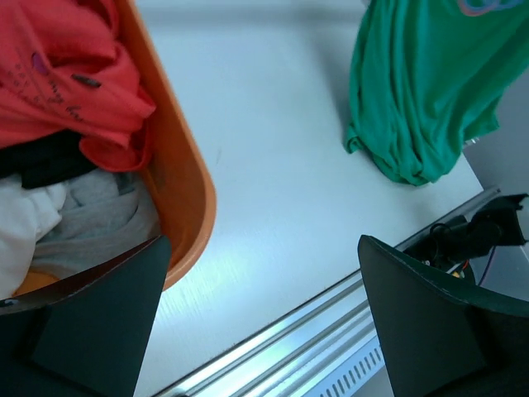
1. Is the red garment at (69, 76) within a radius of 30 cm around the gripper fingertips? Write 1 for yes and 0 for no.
1
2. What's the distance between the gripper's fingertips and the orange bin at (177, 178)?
15.8 cm.
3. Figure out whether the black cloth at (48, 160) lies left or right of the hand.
Left.
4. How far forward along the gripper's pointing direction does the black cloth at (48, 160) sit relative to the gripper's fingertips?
9.6 cm.
